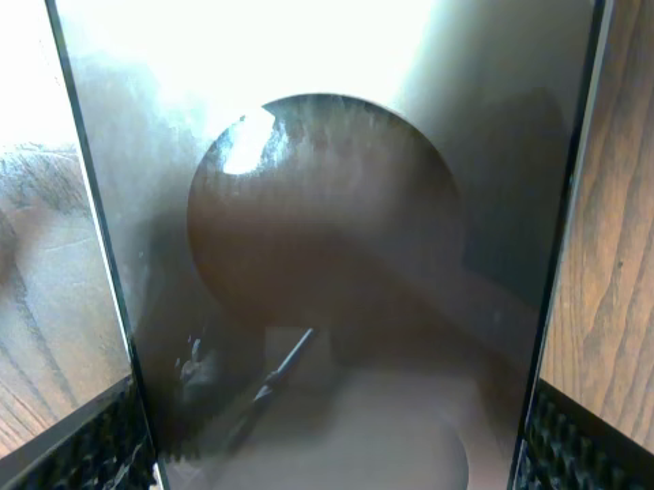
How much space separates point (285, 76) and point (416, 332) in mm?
48

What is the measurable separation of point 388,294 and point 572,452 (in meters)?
0.038

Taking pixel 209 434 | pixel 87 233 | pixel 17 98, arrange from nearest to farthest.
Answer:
pixel 209 434 < pixel 17 98 < pixel 87 233

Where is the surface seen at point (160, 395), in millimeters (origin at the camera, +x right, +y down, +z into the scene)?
(-32, 29, 87)

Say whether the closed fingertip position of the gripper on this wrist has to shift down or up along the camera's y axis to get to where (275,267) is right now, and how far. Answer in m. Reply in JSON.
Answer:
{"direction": "up", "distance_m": 0.030}

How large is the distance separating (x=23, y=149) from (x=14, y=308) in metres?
0.074

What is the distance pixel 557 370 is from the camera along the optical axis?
0.248 metres

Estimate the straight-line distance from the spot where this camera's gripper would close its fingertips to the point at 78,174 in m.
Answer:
0.133

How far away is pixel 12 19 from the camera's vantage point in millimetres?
140

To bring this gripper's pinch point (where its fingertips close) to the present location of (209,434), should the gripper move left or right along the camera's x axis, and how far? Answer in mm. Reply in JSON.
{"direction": "left", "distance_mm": 27}

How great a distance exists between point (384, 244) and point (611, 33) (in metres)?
0.150

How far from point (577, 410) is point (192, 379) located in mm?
69

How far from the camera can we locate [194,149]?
6.9cm

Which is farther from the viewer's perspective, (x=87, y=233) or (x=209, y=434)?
(x=87, y=233)

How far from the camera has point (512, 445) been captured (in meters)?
0.087

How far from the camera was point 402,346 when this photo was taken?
79 mm

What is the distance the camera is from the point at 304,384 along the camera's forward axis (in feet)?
0.275

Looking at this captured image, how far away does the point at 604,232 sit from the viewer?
202 mm

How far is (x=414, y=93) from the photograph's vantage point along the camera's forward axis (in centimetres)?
6.5

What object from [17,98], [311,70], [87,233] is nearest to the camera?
[311,70]

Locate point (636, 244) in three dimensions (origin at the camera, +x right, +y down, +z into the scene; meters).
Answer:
(0.151, 0.000, 0.208)

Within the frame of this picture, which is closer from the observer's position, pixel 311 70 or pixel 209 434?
pixel 311 70

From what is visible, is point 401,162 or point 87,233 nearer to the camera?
point 401,162

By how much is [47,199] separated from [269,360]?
0.135 meters

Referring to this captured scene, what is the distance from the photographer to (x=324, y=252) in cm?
7.4

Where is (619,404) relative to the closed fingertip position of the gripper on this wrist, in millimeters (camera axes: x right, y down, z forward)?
(182, 68, 176)

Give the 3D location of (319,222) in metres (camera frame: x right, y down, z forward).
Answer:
(-0.001, -0.004, 0.072)
